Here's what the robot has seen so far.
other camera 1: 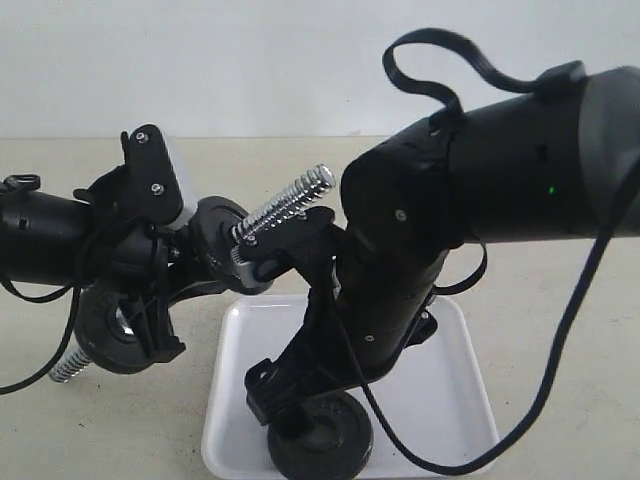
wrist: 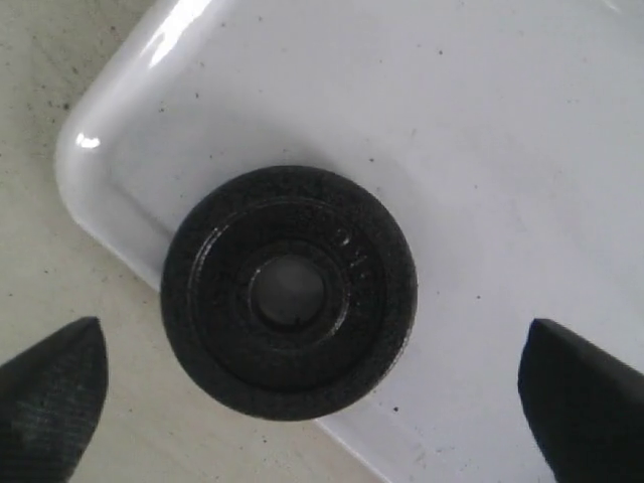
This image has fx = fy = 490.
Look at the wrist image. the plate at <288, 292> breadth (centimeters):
9.2
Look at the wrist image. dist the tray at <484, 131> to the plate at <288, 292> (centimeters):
9.7
